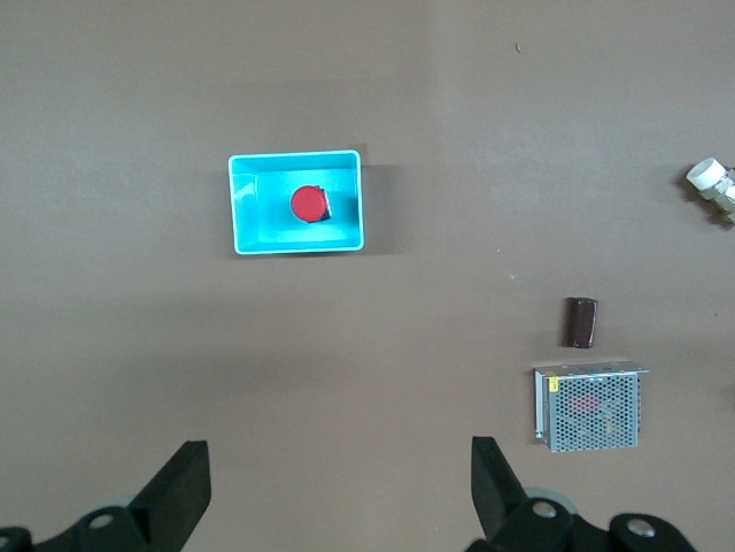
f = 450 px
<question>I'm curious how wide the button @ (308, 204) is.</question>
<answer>3.8 cm</answer>
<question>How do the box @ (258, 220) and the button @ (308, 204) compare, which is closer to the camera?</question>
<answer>the button</answer>
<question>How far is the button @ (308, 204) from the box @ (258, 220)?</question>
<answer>10.5 cm</answer>
